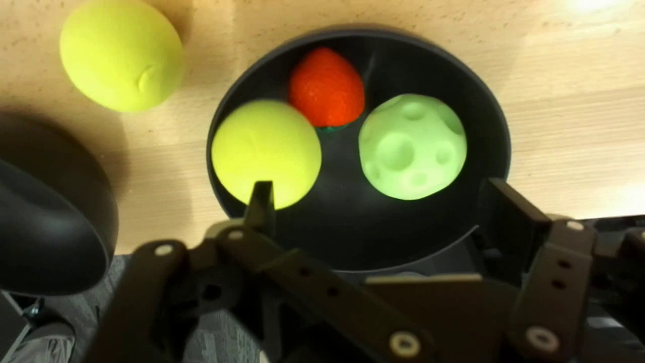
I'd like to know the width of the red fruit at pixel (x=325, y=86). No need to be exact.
It's about 4 cm across.
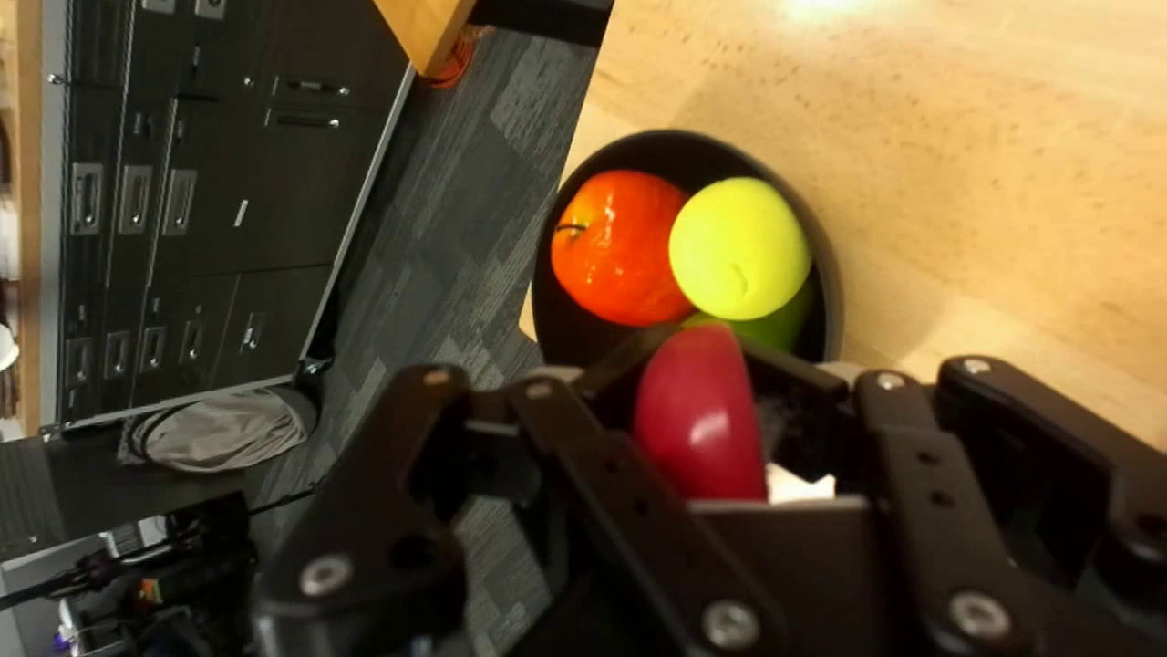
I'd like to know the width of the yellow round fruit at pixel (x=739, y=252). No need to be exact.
It's about 5 cm across.
